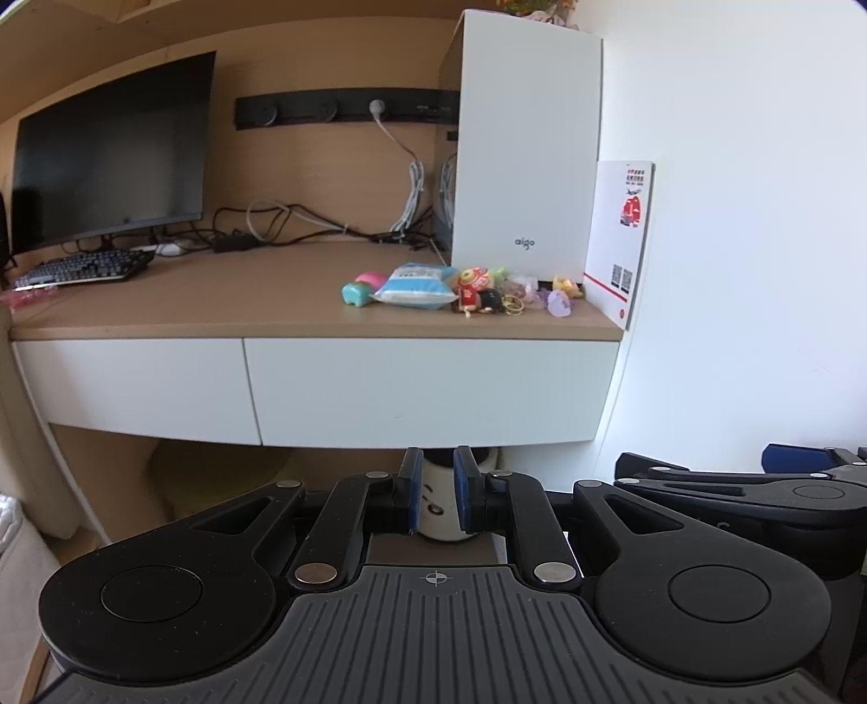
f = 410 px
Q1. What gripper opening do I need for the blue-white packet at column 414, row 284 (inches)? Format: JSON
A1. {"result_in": 3.1}

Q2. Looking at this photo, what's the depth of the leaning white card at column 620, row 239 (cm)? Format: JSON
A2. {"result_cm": 46.8}

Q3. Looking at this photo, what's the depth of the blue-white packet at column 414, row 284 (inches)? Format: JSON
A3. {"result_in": 18.4}

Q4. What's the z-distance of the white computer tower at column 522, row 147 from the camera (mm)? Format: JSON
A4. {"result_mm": 496}

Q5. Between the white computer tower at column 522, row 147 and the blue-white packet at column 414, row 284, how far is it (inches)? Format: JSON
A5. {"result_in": 10.0}

